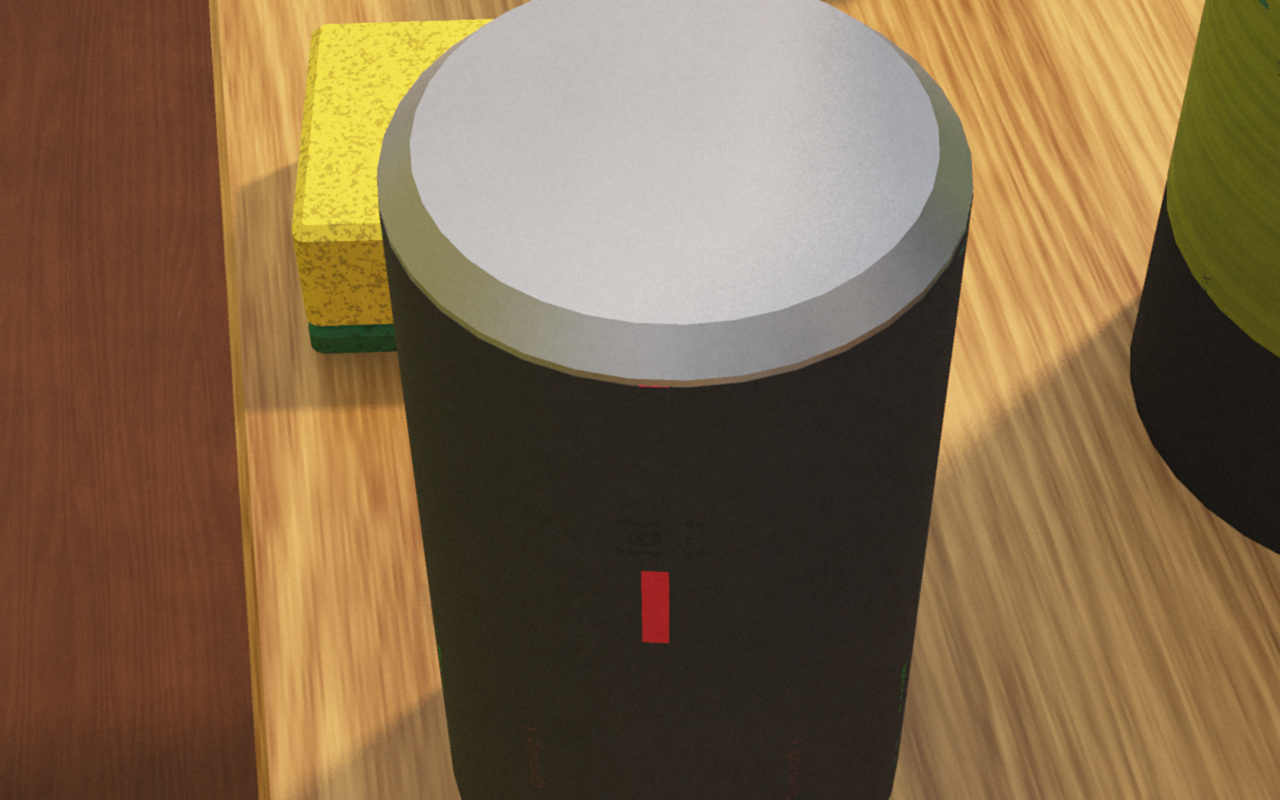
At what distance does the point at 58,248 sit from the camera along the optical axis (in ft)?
4.999

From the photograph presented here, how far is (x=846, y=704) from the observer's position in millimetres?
284

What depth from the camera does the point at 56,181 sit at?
1.569 m

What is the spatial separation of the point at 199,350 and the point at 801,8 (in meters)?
1.235

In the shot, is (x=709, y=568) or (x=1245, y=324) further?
(x=1245, y=324)

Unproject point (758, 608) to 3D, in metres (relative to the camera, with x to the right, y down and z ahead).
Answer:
(0.014, 0.024, 0.258)

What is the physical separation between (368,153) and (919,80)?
152mm

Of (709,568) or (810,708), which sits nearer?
(709,568)

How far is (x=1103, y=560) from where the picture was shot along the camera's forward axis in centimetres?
36.1

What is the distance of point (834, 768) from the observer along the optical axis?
29.4 centimetres

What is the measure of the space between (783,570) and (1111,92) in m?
0.213

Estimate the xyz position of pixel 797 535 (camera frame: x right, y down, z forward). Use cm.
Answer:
(1.8, 1.5, 25.1)

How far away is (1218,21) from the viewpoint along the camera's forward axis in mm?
324

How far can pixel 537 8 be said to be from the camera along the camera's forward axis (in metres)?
0.262

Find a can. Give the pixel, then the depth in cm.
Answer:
(675, 390), 22.9 cm

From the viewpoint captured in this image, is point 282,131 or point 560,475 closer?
point 560,475

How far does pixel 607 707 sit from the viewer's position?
0.894 feet

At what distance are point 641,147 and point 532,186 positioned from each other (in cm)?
1.3
